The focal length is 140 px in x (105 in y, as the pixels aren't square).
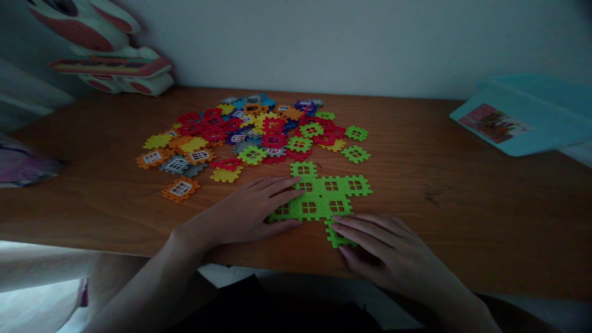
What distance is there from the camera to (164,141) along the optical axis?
0.327 metres

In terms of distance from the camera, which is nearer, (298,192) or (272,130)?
(298,192)

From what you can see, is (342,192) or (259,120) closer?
(342,192)

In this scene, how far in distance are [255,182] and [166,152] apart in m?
0.227

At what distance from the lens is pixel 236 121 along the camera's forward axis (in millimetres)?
372

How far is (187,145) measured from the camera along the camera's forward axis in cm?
31.2

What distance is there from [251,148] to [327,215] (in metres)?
0.229

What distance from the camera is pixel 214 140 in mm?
338

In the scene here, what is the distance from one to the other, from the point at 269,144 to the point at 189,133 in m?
0.197

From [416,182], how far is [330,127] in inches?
9.61

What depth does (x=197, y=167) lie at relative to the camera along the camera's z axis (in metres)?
0.293

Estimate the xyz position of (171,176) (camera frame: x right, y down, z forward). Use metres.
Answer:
(-0.234, 0.037, 0.278)

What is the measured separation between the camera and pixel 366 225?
19.8 centimetres

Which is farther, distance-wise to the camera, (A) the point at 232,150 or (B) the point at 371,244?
(A) the point at 232,150

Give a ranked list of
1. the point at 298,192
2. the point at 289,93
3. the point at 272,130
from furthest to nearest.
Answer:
the point at 289,93 > the point at 272,130 > the point at 298,192

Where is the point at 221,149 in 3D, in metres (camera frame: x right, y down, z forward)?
(-0.161, -0.037, 0.326)

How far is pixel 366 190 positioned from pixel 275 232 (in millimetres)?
184

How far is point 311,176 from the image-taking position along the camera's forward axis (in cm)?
28.5

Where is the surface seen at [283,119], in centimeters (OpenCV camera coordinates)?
(-2.1, -14.2, 36.3)

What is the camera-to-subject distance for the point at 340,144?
13.36 inches

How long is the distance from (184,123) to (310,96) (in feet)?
1.363

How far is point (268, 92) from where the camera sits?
1.794 ft

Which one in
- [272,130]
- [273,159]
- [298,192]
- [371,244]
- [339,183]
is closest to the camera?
[371,244]
